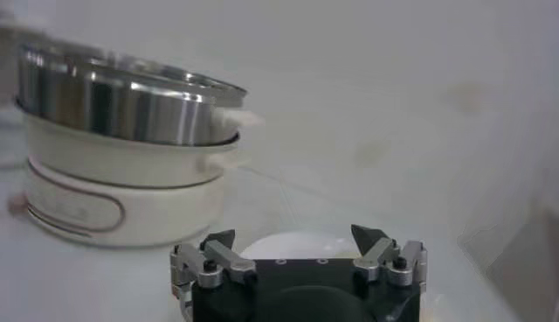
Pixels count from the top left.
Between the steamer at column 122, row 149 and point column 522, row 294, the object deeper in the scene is point column 522, row 294.
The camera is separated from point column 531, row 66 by 58.8cm.
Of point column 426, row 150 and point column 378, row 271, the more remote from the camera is point column 426, row 150.
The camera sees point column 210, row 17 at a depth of 74.9cm.
